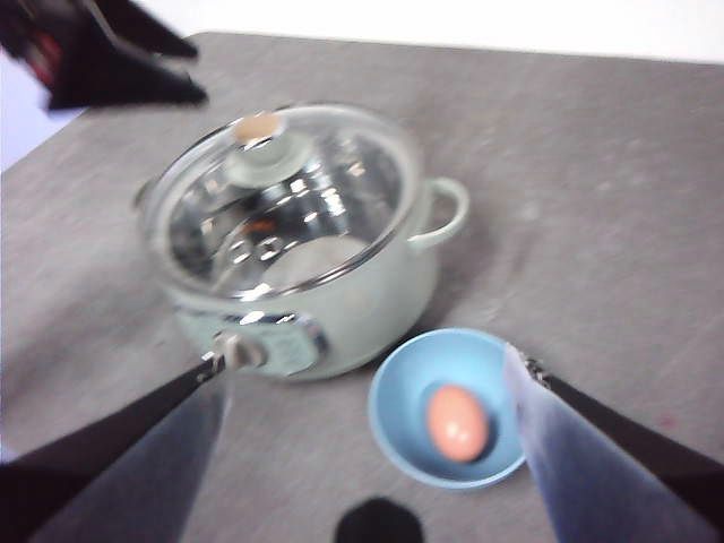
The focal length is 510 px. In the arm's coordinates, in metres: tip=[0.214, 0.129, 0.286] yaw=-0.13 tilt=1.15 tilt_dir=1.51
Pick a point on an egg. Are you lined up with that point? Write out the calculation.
Egg: at (458, 420)
Where the gripper would land if lowered straight down: below the image
Gap right in the image ≈ 0.033 m
Gap up in the image ≈ 0.105 m
Image right, in the arm's axes = (cos(yaw), sin(yaw)) = (cos(-0.13), sin(-0.13)) = (0.992, -0.130)
Image up, in the arm's axes = (-sin(yaw), cos(yaw)) = (0.130, 0.992)
Move = gap right · image right + gap up · image up = 0.033 · (0.992, -0.130) + 0.105 · (0.130, 0.992) = (0.046, 0.100) m
Target = tip + move = (0.214, 0.129) + (0.046, 0.100) = (0.260, 0.229) m
Distance to move = √(0.046² + 0.100²) = 0.110 m
Lined up (within 0.02 m)? 0.110 ≥ 0.02, so no
